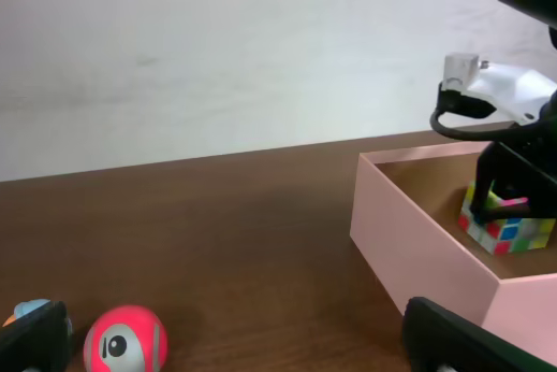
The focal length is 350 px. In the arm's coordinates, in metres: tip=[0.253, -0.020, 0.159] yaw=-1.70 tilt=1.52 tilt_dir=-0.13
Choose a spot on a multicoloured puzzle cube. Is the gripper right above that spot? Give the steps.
Multicoloured puzzle cube: pixel (508, 235)
Where the gripper would land: below the picture
Error right in the picture ≈ 0.251 m
Error up in the picture ≈ 0.206 m
Picture right, in the arm's axes = (cos(yaw), sin(yaw)) = (cos(-1.70), sin(-1.70)) = (-0.129, -0.992)
Picture up, in the arm's axes = (-sin(yaw), cos(yaw)) = (0.992, -0.129)
Move = error right * picture right + error up * picture up = 0.251 * (-0.129, -0.992) + 0.206 * (0.992, -0.129) = (0.172, -0.276) m
New position = tip + move = (0.253, -0.020) + (0.172, -0.276) = (0.425, -0.296) m
Distance to move = sqrt(0.172^2 + (-0.276)^2) = 0.325 m
Lined up (within 0.02 m)? 0.325 >= 0.02, so no
